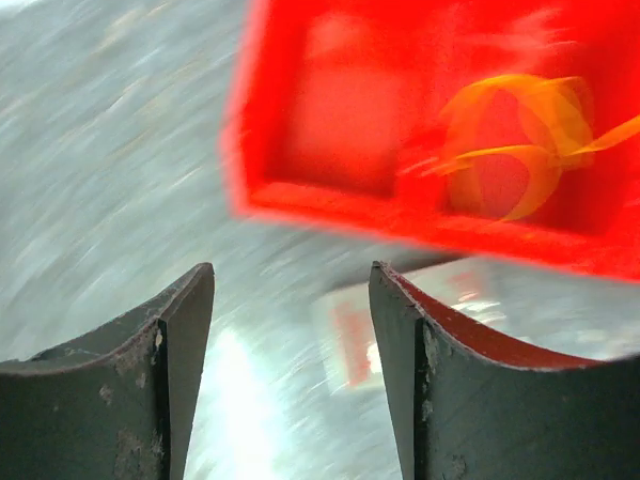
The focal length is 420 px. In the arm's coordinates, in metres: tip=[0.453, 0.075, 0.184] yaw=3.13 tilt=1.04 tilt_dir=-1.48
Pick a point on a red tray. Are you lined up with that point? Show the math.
Red tray: pixel (358, 55)
Going straight down, the gripper lands at: (329, 281)
Gap right in the picture ≈ 0.028 m
Gap up in the picture ≈ 0.176 m
Picture right, in the arm's axes = (cos(yaw), sin(yaw)) = (cos(3.13), sin(3.13)) = (-1.000, 0.012)
Picture up, in the arm's axes = (-sin(yaw), cos(yaw)) = (-0.012, -1.000)
Move = gap right * picture right + gap up * picture up = 0.028 * (-1.000, 0.012) + 0.176 * (-0.012, -1.000) = (-0.030, -0.176) m
Goal = tip + move = (0.453, 0.075) + (-0.030, -0.176) = (0.423, -0.101) m
Distance to move = sqrt((-0.030)^2 + (-0.176)^2) = 0.179 m
Lined up (within 0.02 m)? 0.179 >= 0.02, so no
